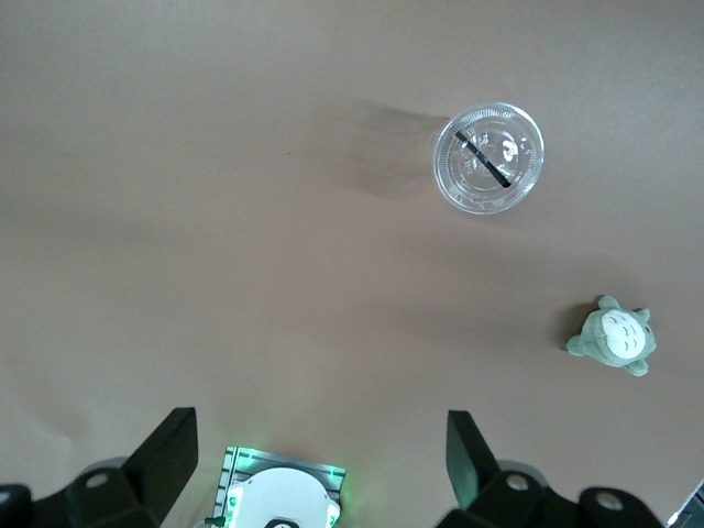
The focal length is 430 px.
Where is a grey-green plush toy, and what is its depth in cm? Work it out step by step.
Position in the image: (617, 336)
Opposite edges: (584, 323), (655, 347)
Span in the image = √((655 - 584)² + (347 - 323)²) = 75 px
Real span ≈ 9.8 cm
Distance = focal length · real span / span in the image = 430 · 9.8 / 75 = 56.2 cm
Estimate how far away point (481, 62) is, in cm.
47.6
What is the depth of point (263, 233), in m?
0.546
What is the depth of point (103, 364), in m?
0.616
